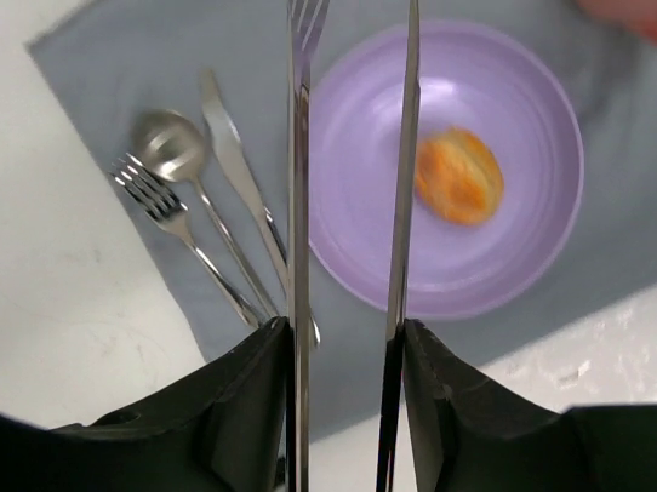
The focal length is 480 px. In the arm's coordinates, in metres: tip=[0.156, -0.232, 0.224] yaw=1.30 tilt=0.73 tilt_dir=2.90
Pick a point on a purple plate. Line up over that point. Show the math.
Purple plate: pixel (359, 234)
Where the gripper would land: (363, 253)
Offset right in the image ~ -0.003 m
Offset up in the image ~ 0.014 m
Image right, in the arm's axes = (cos(yaw), sin(yaw)) = (cos(1.30), sin(1.30)) = (0.267, 0.964)
Image up, in the arm's axes = (-sin(yaw), cos(yaw)) = (-0.964, 0.267)
Move = offset right * image right + offset up * image up = -0.003 * (0.267, 0.964) + 0.014 * (-0.964, 0.267) = (-0.014, 0.001) m
New position = tip + move = (0.156, -0.232) + (-0.014, 0.001) = (0.142, -0.231) m
Distance to move = sqrt((-0.014)**2 + 0.001**2) = 0.014 m
Lined up to begin with (within 0.02 m)? 0.014 < 0.02, so yes
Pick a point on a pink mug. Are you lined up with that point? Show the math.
Pink mug: pixel (650, 9)
Where the gripper would land: (363, 253)
Offset right in the image ~ 0.174 m
Offset up in the image ~ 0.149 m
Image right, in the arm's axes = (cos(yaw), sin(yaw)) = (cos(1.30), sin(1.30)) = (0.267, 0.964)
Image up, in the arm's axes = (-sin(yaw), cos(yaw)) = (-0.964, 0.267)
Move = offset right * image right + offset up * image up = 0.174 * (0.267, 0.964) + 0.149 * (-0.964, 0.267) = (-0.097, 0.208) m
New position = tip + move = (0.156, -0.232) + (-0.097, 0.208) = (0.059, -0.024) m
Distance to move = sqrt((-0.097)**2 + 0.208**2) = 0.230 m
Lined up (within 0.02 m)? 0.230 >= 0.02, so no
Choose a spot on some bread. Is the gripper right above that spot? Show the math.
Bread: pixel (460, 176)
Where the gripper would land: (363, 253)
Offset right in the image ~ 0.063 m
Offset up in the image ~ 0.053 m
Image right, in the arm's axes = (cos(yaw), sin(yaw)) = (cos(1.30), sin(1.30)) = (0.267, 0.964)
Image up, in the arm's axes = (-sin(yaw), cos(yaw)) = (-0.964, 0.267)
Move = offset right * image right + offset up * image up = 0.063 * (0.267, 0.964) + 0.053 * (-0.964, 0.267) = (-0.034, 0.075) m
New position = tip + move = (0.156, -0.232) + (-0.034, 0.075) = (0.122, -0.157) m
Distance to move = sqrt((-0.034)**2 + 0.075**2) = 0.082 m
Lined up (within 0.02 m)? 0.082 >= 0.02, so no
